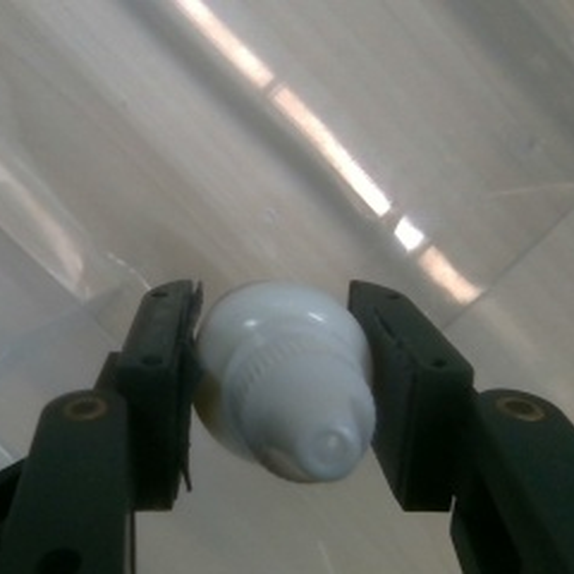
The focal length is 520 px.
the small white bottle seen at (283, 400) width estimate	2.7 centimeters.
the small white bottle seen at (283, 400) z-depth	7.2 centimeters.
